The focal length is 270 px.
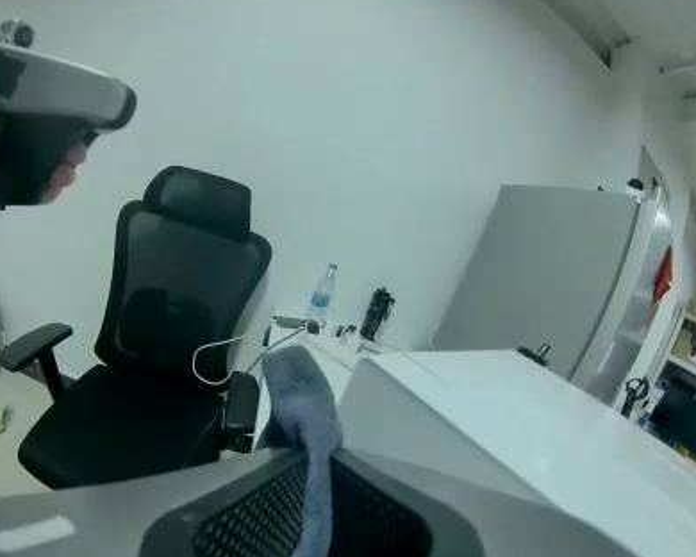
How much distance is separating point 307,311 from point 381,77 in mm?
917

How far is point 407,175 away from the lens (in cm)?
98.5

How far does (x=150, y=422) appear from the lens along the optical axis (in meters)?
0.585

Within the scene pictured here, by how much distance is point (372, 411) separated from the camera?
12.6 cm

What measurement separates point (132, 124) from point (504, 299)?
141.0 cm

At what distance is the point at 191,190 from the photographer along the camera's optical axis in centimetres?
76.7

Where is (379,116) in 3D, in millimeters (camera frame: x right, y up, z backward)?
(118, 586, -926)

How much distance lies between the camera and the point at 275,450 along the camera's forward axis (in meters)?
0.092

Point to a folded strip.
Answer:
[318,515]

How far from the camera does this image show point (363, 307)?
1.048 metres

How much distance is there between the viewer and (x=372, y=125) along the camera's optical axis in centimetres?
92.7

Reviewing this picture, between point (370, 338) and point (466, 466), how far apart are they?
93.4 cm

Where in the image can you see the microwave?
(559, 434)

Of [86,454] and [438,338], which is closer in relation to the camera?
[86,454]

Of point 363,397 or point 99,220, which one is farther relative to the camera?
point 99,220

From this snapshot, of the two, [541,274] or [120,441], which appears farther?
[541,274]

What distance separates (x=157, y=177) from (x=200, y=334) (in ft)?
1.734

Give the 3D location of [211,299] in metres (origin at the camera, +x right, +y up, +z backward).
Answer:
(-0.446, -0.060, -0.817)

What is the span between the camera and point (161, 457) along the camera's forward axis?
0.499 m
